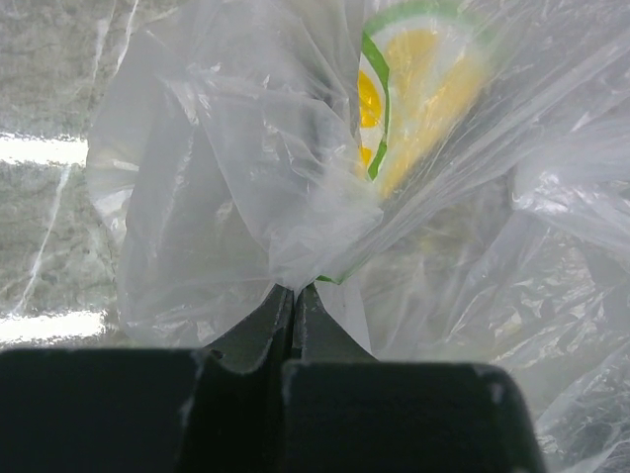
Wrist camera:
Next: point (590, 162) or point (227, 403), which is closer to the camera? Tell me briefly.
Point (227, 403).
What distance is there between point (290, 308) and point (520, 179)? (Unit: metres) Answer in a sentence.
That's roughly 0.267 m.
What depth would a depth sensor at the camera report for point (216, 280)? (Unit: metres) Tell me briefly.
Around 0.244 m.
How do point (43, 265) and point (520, 179) compare, which is closer to the camera? Tell me briefly.
Point (43, 265).
